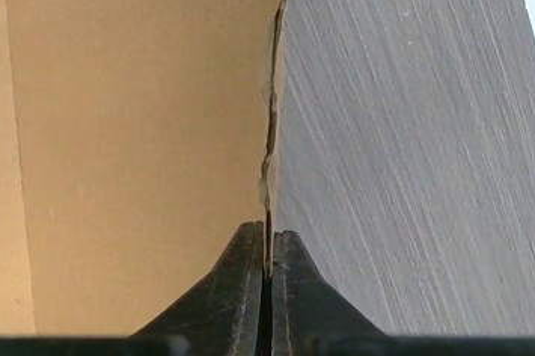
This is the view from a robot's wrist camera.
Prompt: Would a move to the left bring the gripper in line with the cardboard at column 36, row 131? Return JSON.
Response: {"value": true}

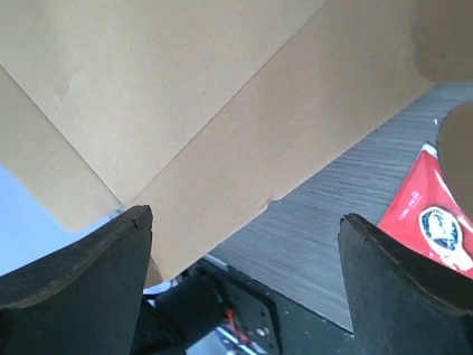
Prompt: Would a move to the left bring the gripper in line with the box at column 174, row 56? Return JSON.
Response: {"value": true}

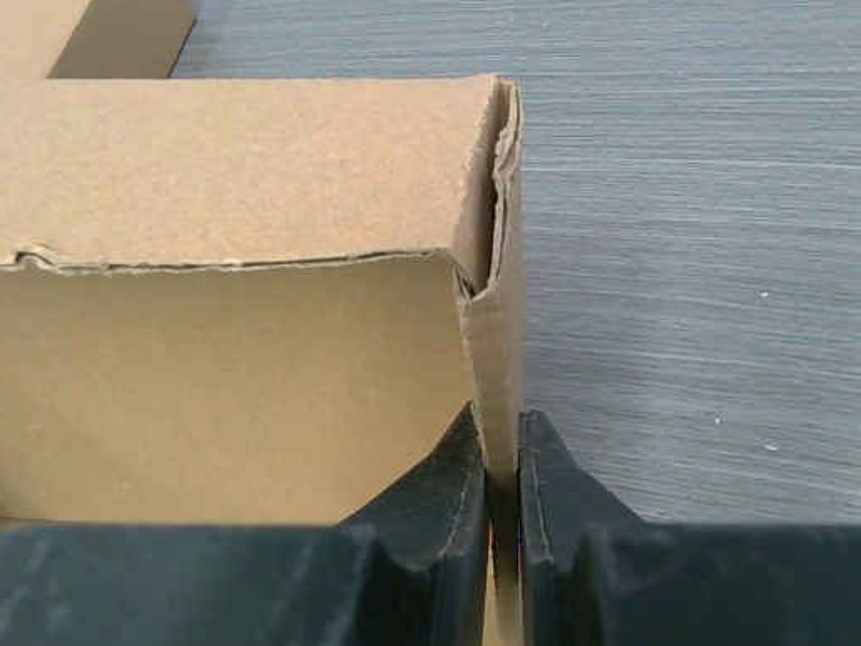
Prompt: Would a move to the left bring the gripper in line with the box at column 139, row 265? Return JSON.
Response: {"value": true}

